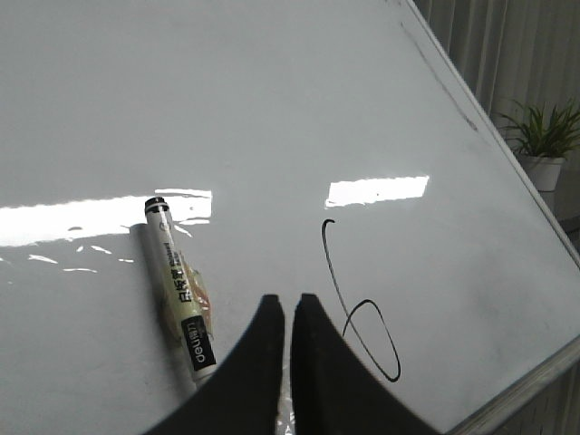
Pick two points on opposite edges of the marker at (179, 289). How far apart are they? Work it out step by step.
Physical size ≈ 1.6 cm
Edges: (164, 295), (191, 286)
Size in pixels = √((191 - 164)² + (295 - 286)²) = 28 px
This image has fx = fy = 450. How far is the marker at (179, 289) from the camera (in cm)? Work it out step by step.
Depth = focal length × physical size / size in pixels = 450 × 1.6 / 28 = 25.7 cm
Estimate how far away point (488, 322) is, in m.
0.43
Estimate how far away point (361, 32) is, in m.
0.60
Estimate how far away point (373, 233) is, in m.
0.40
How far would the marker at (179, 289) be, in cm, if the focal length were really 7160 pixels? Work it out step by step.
Depth = focal length × physical size / size in pixels = 7160 × 1.6 / 28 = 409.1 cm
